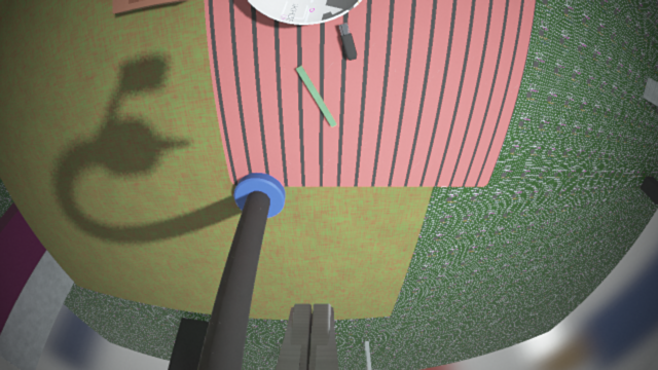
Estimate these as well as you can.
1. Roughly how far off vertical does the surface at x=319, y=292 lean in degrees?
90
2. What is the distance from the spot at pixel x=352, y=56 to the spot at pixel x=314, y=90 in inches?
3
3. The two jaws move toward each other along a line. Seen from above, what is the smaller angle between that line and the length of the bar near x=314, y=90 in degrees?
64
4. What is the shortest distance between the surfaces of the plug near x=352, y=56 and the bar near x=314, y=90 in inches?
2
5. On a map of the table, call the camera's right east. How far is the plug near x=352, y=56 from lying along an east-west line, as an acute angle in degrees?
74
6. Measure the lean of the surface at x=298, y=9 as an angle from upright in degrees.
43
